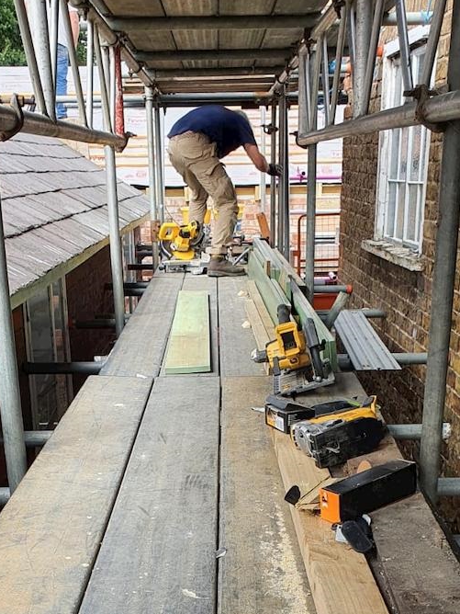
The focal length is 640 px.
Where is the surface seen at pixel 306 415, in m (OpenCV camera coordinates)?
(0.35, 0.49, 2.91)

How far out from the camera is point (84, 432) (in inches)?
120

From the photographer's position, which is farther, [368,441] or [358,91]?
[358,91]

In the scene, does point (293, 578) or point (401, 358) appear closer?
point (293, 578)

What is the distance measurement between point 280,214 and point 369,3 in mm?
5617

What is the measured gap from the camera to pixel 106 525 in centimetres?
227

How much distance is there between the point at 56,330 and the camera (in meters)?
7.29

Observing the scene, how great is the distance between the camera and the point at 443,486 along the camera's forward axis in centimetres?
272

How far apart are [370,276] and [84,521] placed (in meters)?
5.47

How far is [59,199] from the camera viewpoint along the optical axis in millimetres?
5735

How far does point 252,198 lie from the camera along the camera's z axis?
57.7 ft

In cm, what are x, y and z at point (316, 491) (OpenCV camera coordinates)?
(31, 66, 229)

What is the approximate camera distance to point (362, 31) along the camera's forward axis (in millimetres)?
3454

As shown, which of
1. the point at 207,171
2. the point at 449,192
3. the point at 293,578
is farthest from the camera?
the point at 207,171

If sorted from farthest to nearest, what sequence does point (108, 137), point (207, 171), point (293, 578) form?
1. point (207, 171)
2. point (108, 137)
3. point (293, 578)

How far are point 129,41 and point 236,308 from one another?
8.55 ft

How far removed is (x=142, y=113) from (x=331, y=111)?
11.9 metres

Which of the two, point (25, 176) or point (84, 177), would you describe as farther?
point (84, 177)

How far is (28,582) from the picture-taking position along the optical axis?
193cm

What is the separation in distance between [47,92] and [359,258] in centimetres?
522

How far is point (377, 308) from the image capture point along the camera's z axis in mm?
6852

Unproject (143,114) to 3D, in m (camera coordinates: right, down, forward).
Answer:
(-2.06, -4.60, 15.22)

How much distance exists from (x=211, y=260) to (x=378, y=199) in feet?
6.66
